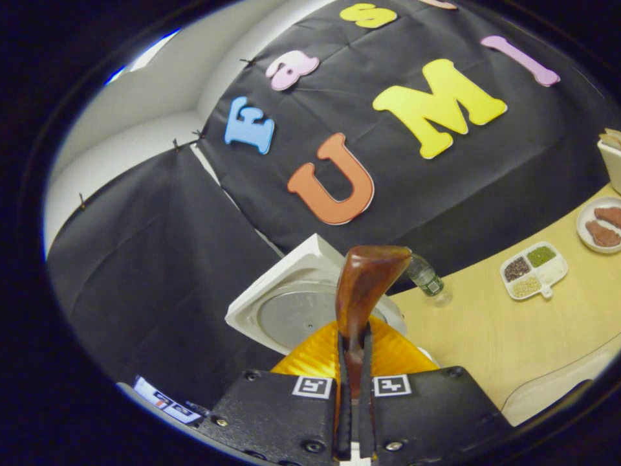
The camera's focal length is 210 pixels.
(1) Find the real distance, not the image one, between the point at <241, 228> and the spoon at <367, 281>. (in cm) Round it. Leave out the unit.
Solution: 86
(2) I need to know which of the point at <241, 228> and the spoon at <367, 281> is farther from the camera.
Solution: point at <241, 228>
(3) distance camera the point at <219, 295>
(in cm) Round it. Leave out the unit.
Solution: 72
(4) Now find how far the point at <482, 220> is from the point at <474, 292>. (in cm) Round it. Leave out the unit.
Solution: 25
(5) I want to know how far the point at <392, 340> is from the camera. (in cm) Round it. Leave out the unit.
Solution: 9
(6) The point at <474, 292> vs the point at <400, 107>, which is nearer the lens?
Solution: point at <474, 292>
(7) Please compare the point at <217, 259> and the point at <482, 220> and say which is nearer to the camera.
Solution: point at <482, 220>
